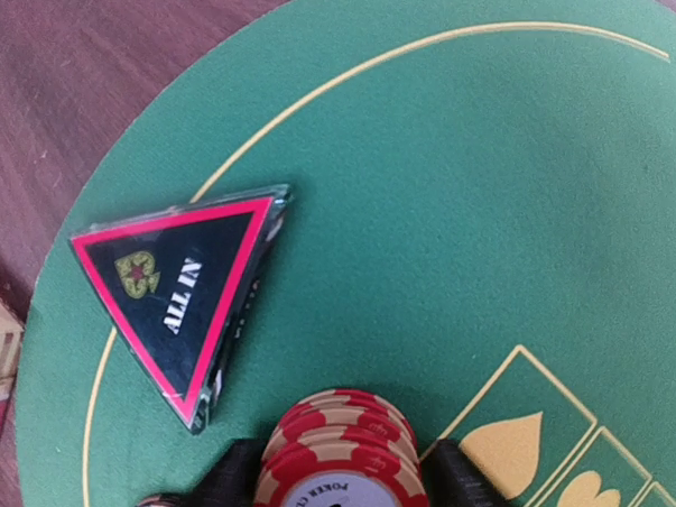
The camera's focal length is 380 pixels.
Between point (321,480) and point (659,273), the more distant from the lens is point (659,273).
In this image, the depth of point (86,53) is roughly 4.4 inches.
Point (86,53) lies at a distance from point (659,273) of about 8.8 inches.
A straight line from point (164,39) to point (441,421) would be 6.0 inches long.
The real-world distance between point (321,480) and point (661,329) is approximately 4.7 inches.
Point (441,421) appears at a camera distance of 3.7 inches.
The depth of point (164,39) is 4.3 inches.
